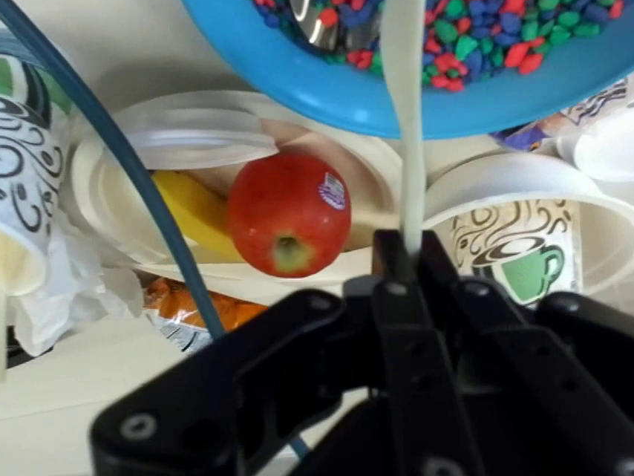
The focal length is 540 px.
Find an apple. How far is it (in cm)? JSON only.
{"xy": [289, 198], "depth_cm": 29.8}
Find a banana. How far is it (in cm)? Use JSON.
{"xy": [196, 206], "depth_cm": 34.8}
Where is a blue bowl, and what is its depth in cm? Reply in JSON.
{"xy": [335, 94], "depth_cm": 22.4}
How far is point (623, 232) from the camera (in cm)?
31.2
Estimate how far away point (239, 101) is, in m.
0.28
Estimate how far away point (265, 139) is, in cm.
27.5
